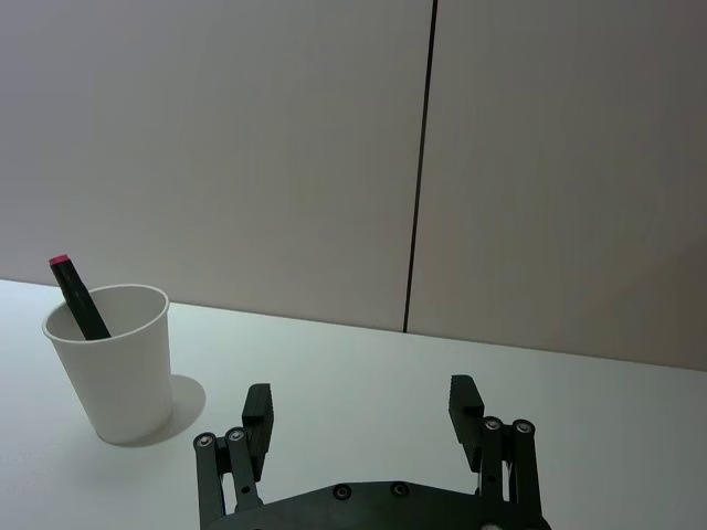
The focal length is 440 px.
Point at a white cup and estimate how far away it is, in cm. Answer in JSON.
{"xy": [118, 374], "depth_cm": 32.4}
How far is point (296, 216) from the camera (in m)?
0.493
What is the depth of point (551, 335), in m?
0.493
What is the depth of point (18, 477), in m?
0.336
